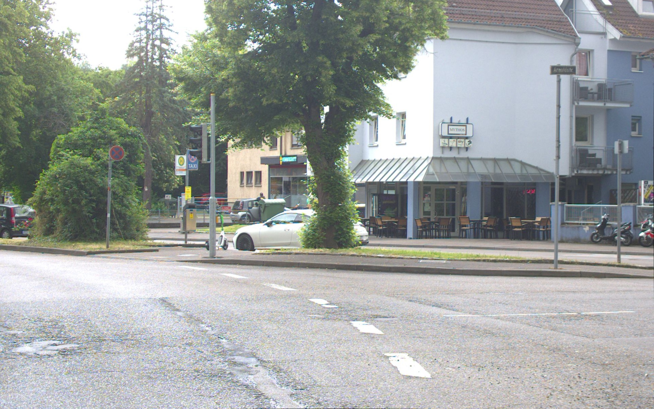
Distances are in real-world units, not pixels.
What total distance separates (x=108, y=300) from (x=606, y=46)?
126ft

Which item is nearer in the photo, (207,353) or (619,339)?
(207,353)

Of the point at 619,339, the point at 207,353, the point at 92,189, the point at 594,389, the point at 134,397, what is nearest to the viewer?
the point at 134,397

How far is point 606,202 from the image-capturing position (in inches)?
2024

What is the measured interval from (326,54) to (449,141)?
19.6 m

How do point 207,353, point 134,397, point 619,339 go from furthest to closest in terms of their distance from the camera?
point 619,339
point 207,353
point 134,397

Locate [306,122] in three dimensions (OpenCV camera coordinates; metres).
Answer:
(-0.49, -2.03, 30.73)

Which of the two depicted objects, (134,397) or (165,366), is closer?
(134,397)

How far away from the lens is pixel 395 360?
10.9 m

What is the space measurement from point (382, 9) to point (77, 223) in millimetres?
14391

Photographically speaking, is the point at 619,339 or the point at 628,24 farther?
the point at 628,24

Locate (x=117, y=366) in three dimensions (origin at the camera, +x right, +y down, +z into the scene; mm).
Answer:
(-1851, 1469, 10399)

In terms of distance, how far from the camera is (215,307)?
16.0m

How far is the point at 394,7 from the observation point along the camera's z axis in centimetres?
3100

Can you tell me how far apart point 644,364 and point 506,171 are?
3814 cm

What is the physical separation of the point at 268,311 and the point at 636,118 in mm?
39232

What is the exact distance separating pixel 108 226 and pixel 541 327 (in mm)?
23718

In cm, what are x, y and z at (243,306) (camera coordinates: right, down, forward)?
(-112, 145, 1602)

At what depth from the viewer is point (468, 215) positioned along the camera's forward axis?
52112 millimetres

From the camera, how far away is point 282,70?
28.3m

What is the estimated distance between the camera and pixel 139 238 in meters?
37.0

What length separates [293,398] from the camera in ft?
28.9

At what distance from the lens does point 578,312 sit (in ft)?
53.2
